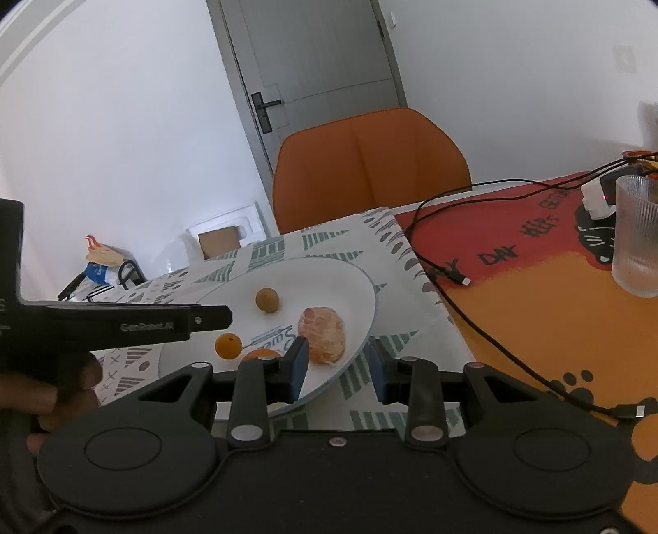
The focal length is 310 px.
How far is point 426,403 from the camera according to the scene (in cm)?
6.9

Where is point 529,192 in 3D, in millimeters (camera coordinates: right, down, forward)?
(330, -139, 444)

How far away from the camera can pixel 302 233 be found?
51.2cm

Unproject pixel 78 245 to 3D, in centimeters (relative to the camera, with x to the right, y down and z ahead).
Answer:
(-186.6, -19.5, 161.8)

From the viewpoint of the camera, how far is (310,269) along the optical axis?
328mm

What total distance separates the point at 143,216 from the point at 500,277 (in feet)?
6.41

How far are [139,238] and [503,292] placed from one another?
2030 millimetres

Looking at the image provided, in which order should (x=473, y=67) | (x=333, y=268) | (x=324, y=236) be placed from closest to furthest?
(x=333, y=268), (x=324, y=236), (x=473, y=67)

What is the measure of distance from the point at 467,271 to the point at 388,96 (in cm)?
152.4

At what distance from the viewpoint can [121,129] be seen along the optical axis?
1352 mm

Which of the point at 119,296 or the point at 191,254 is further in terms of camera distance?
the point at 191,254

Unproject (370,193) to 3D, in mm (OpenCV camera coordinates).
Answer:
(82, -200, 757)

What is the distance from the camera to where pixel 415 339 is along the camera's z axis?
0.780ft

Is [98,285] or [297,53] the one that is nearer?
[297,53]

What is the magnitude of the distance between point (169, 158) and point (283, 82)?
0.77 metres

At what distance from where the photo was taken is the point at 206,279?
0.46 meters

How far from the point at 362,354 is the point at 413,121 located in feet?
2.18

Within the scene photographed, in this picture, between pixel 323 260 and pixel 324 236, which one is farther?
pixel 324 236

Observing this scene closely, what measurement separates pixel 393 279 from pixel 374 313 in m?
0.09

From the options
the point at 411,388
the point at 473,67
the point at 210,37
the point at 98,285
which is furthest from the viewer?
the point at 98,285

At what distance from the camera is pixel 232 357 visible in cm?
26.4

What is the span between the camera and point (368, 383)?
22.0 centimetres

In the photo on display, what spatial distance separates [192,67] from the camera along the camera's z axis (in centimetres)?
126.8
